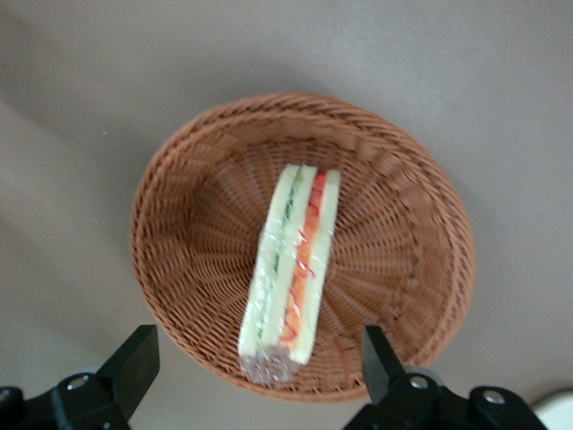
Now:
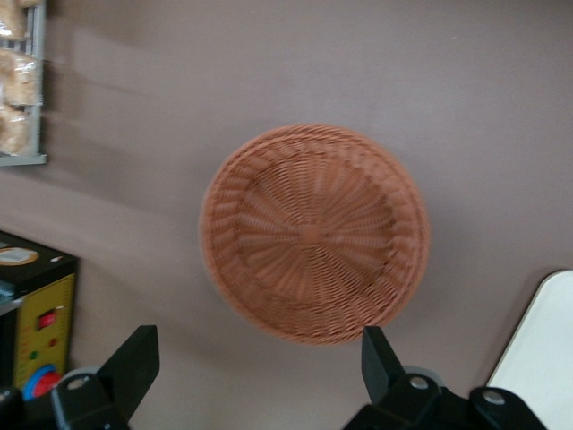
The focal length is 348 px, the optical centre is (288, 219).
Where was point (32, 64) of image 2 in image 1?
out of view
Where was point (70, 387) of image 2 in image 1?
on the gripper
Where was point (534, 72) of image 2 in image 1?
out of view
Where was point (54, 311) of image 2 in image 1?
out of view
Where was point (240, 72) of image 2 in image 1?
out of view
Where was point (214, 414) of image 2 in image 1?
hidden
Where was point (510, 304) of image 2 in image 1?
hidden
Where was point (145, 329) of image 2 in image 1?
on the gripper
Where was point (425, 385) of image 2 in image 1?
on the gripper
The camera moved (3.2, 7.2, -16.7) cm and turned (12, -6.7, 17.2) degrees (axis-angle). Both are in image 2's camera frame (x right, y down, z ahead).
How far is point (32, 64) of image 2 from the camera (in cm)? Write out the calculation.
Same point in image 1: out of view, so can't triangulate
Depth by eye ≈ 48.0 cm
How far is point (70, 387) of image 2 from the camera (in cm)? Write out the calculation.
Same point in image 1: it moves with the camera, so can't triangulate
Depth by eye ≈ 10.1 cm
